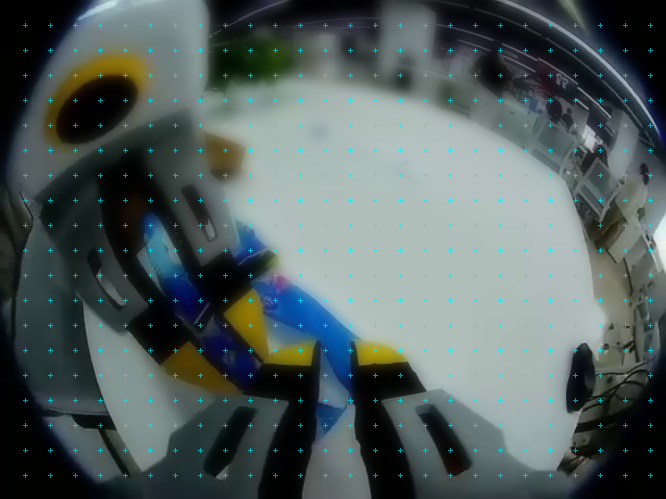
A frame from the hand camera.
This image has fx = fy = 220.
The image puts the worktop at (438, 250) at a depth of 245 mm.
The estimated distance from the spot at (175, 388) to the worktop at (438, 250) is 331 mm.
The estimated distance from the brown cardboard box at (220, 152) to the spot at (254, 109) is 473 mm.
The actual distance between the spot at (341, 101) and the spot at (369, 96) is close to 157 mm.
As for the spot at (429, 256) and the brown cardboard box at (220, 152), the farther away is the brown cardboard box at (220, 152).
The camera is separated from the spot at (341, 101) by 626 mm.
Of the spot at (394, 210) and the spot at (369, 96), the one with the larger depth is the spot at (369, 96).
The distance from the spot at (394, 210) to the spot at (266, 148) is 292 mm.
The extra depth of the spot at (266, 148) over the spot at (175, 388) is 266 mm.
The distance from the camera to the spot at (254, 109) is 612 mm.
